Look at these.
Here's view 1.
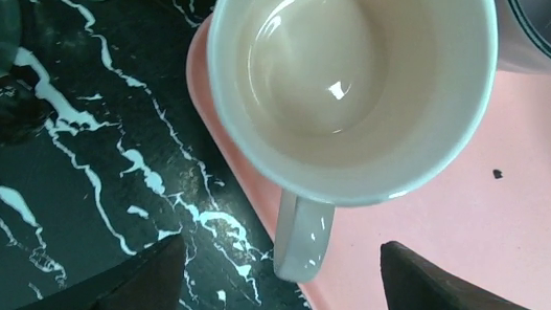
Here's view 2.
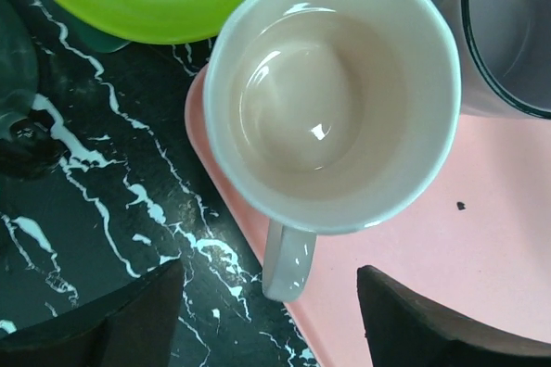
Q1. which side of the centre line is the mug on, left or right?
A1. right

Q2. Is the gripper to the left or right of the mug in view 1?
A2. left

